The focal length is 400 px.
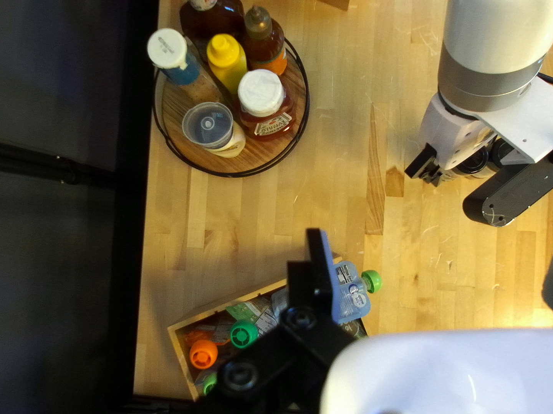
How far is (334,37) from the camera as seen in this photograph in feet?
2.131

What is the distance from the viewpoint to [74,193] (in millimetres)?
725

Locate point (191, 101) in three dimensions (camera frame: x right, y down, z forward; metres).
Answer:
(-0.113, -0.140, 0.536)

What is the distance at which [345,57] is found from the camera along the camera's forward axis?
0.647m

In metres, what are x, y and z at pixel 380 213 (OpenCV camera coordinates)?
(0.162, 0.010, 0.631)

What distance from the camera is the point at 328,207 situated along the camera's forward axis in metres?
0.638

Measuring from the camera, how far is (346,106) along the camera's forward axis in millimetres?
643

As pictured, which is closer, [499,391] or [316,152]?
[499,391]

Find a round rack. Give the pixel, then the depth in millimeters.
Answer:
(292, 145), 626 millimeters

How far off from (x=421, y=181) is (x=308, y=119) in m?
0.201

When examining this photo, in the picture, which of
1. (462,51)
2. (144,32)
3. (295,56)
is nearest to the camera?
(462,51)

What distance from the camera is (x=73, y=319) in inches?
28.55

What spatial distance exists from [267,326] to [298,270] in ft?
1.439

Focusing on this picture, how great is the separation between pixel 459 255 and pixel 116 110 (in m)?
0.730

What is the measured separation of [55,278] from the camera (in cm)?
67.8

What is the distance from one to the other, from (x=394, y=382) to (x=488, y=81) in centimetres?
31.1

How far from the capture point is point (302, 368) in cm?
10.0

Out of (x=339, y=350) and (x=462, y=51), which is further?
(x=462, y=51)
